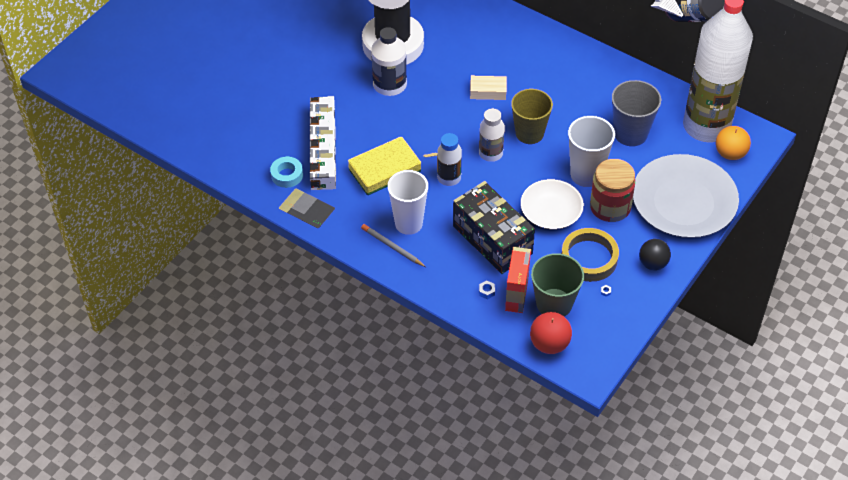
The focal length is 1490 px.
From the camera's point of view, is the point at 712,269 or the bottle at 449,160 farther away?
point at 712,269
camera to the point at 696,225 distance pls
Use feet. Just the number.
8.5
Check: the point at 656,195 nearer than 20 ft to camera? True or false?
true
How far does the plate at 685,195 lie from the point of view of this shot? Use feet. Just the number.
8.6
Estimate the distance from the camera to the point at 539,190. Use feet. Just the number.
8.6
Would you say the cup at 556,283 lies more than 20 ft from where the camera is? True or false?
false
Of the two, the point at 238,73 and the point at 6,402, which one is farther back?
point at 6,402
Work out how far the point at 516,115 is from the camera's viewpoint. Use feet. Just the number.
8.7
